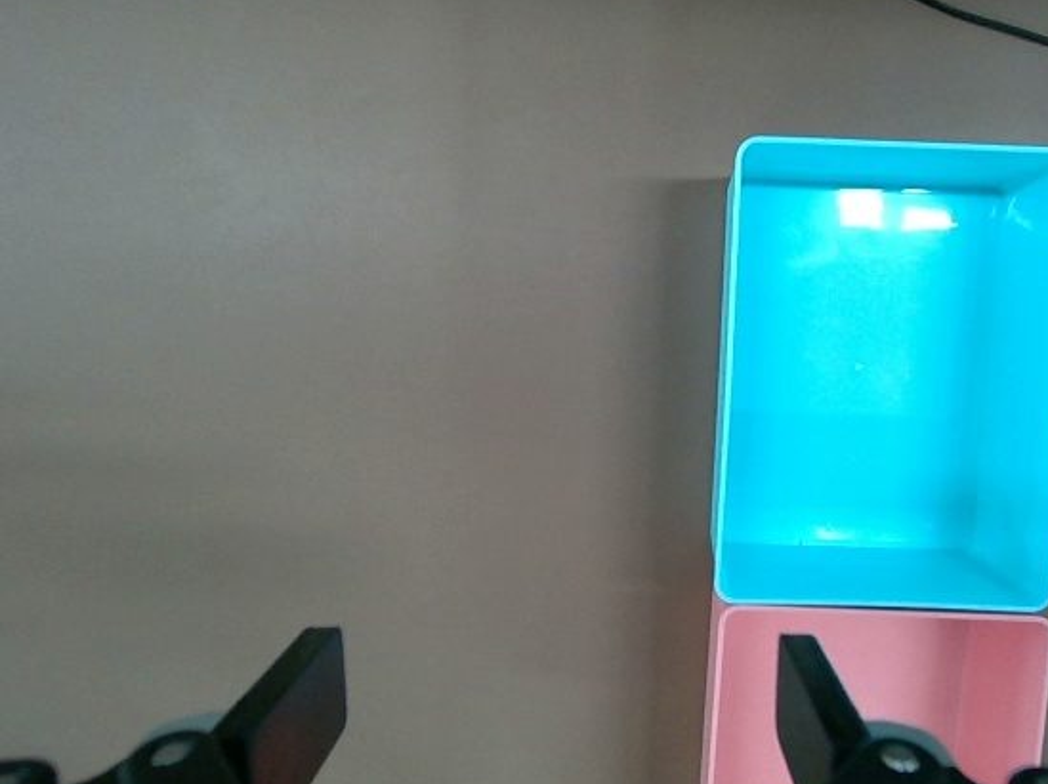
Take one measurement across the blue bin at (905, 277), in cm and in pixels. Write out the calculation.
Physical size ≈ 32.4 cm
Opposite edges: (892, 606), (915, 143)
Size in pixels = sqrt((915 - 892)^2 + (606 - 143)^2) = 464 px
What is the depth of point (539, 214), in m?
0.588
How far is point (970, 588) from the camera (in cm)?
54.6
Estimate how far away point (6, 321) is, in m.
0.598
